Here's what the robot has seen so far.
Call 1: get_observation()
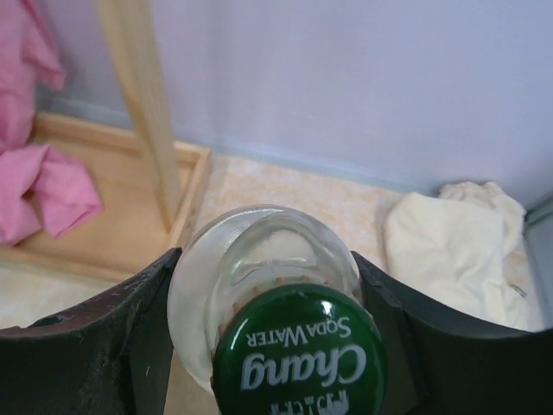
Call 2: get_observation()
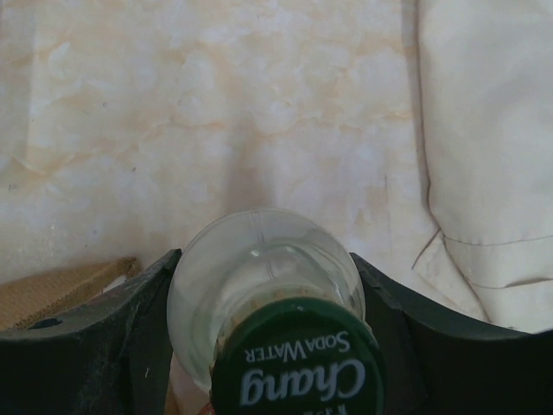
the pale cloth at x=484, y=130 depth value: 229 millimetres
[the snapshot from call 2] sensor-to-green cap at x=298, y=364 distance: 70 millimetres
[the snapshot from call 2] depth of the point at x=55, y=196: 246 millimetres
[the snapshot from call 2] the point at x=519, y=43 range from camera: 222 millimetres
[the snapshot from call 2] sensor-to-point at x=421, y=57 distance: 248 millimetres
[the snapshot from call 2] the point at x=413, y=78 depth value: 264 millimetres
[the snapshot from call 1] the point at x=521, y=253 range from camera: 593 millimetres
